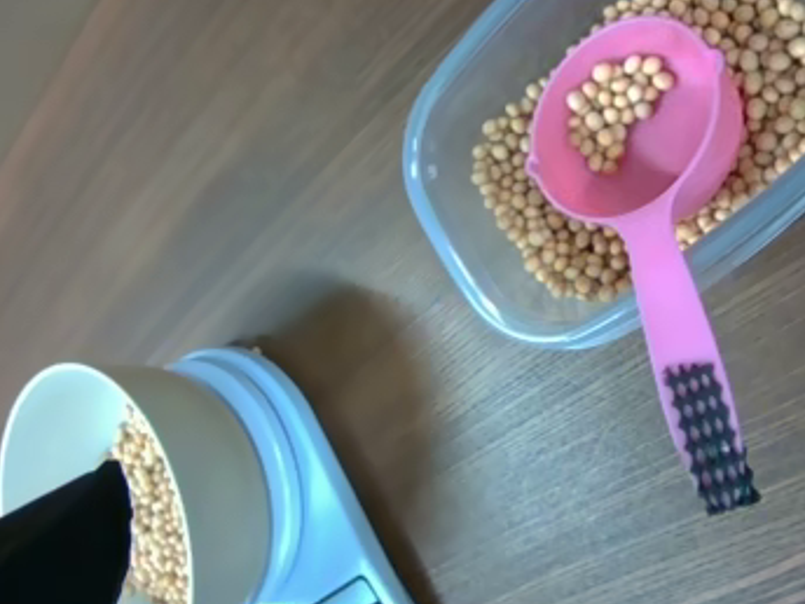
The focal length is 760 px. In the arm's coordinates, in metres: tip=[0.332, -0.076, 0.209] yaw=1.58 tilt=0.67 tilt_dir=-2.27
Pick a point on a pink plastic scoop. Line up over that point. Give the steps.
Pink plastic scoop: pixel (689, 366)
Where the gripper would land: (803, 321)
Gap right in the image ≈ -0.018 m
Gap up in the image ≈ -0.005 m
Image right, in the arm's axes = (cos(yaw), sin(yaw)) = (cos(1.58), sin(1.58)) = (-0.009, 1.000)
Image up, in the arm's axes = (-sin(yaw), cos(yaw)) = (-1.000, -0.009)
Move = gap right × image right + gap up × image up = -0.018 × (-0.009, 1.000) + (-0.005) × (-1.000, -0.009) = (0.005, -0.018) m
Goal = tip + move = (0.332, -0.076) + (0.005, -0.018) = (0.337, -0.094) m
Length of the move = √(0.005² + (-0.018)²) = 0.019 m
Already lined up (within 0.02 m)? 0.019 < 0.02, so yes
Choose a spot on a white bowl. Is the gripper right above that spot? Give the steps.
White bowl: pixel (66, 420)
Where the gripper would land: (803, 321)
Gap right in the image ≈ -0.370 m
Gap up in the image ≈ -0.074 m
Image right, in the arm's axes = (cos(yaw), sin(yaw)) = (cos(1.58), sin(1.58)) = (-0.009, 1.000)
Image up, in the arm's axes = (-sin(yaw), cos(yaw)) = (-1.000, -0.009)
Move = gap right × image right + gap up × image up = -0.370 × (-0.009, 1.000) + (-0.074) × (-1.000, -0.009) = (0.077, -0.369) m
Goal = tip + move = (0.332, -0.076) + (0.077, -0.369) = (0.409, -0.445) m
Length of the move = √(0.077² + (-0.369)²) = 0.377 m
Lined up (within 0.02 m)? 0.377 ≥ 0.02, so no
